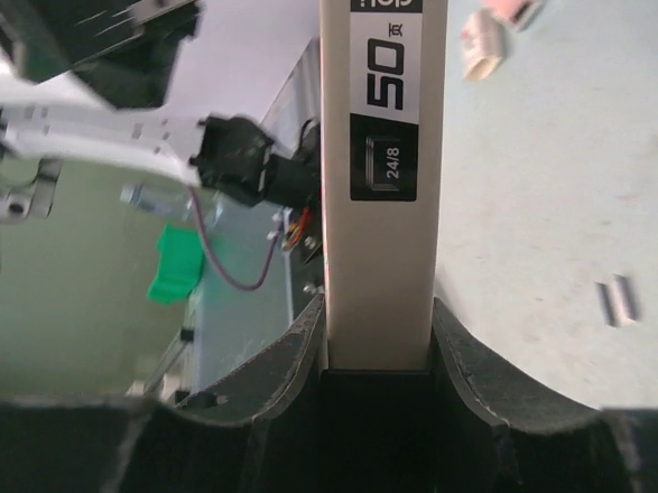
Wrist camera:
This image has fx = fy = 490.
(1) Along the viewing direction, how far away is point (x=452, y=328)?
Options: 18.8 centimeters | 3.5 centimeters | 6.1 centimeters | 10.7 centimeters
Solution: 10.7 centimeters
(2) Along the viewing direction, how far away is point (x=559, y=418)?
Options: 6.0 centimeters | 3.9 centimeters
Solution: 6.0 centimeters
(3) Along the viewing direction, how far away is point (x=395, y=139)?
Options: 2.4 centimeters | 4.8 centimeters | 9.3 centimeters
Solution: 9.3 centimeters
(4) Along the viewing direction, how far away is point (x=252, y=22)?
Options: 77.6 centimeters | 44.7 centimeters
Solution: 77.6 centimeters
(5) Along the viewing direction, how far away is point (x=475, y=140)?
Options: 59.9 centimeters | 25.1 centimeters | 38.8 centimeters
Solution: 38.8 centimeters
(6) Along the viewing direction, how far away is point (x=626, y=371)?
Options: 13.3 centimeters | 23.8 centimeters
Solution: 23.8 centimeters
